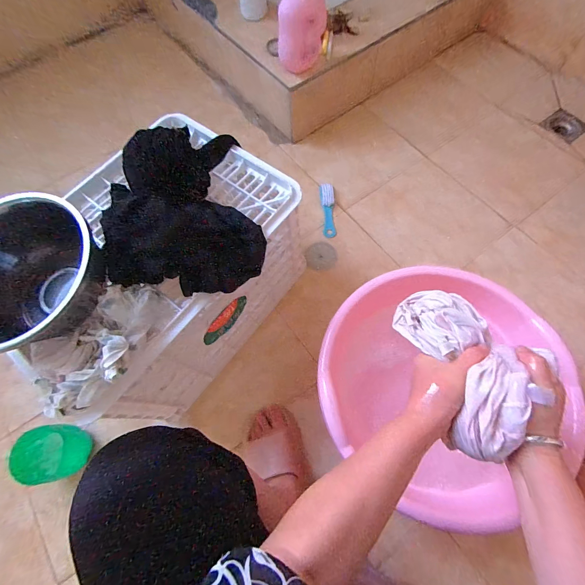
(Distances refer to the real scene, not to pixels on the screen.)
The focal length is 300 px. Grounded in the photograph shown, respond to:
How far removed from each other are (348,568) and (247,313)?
42.4 cm

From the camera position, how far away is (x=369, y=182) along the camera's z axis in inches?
32.15

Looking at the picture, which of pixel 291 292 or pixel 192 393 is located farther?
pixel 291 292

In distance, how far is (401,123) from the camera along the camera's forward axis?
91.9 cm

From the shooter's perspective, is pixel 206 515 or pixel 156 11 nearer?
pixel 206 515

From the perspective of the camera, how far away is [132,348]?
380 mm

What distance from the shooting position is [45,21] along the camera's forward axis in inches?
37.48

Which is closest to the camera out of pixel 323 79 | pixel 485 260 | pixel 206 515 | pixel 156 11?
pixel 206 515

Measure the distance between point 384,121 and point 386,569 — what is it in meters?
1.078

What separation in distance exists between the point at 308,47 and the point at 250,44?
0.378 meters

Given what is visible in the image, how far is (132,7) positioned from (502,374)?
57.31 inches

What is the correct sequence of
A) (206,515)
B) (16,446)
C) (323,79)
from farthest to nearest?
(323,79) → (16,446) → (206,515)

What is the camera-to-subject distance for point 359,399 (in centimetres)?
53.8

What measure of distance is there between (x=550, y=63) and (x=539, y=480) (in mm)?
1313

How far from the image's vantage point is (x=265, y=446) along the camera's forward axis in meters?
0.541

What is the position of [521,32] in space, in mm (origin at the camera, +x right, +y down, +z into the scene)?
(785, -891, 1034)

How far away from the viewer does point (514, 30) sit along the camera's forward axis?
104.6 cm

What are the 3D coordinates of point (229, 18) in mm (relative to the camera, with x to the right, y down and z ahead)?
(-197, -853, 939)

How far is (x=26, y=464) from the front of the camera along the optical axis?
1.687ft

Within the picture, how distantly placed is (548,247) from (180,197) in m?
0.834

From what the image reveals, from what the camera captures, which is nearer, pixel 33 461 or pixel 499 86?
pixel 33 461

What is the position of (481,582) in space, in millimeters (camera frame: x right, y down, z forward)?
(319, 489, 508)

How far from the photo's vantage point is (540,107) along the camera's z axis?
3.444ft
